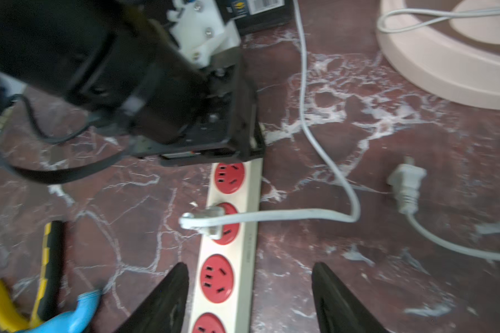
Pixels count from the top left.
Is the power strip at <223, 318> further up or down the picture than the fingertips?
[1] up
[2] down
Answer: [2]
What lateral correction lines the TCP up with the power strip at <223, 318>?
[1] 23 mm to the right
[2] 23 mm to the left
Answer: [2]
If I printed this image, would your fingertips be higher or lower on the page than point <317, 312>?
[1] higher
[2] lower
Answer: [1]
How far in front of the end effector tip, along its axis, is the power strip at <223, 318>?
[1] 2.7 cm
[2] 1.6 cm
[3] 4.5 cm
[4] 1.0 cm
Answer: [1]
